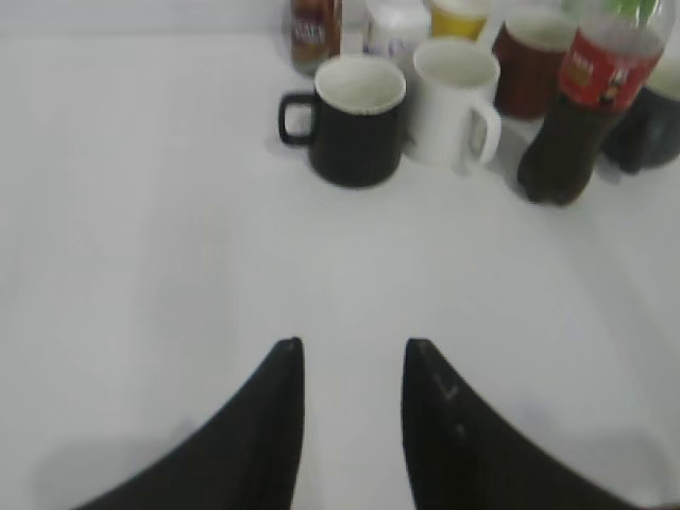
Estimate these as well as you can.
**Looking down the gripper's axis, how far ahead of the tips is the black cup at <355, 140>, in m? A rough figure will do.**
~0.35 metres

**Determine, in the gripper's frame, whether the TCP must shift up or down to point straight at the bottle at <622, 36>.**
up

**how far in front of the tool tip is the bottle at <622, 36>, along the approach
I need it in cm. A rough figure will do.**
~30 centimetres

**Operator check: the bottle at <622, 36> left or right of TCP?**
right

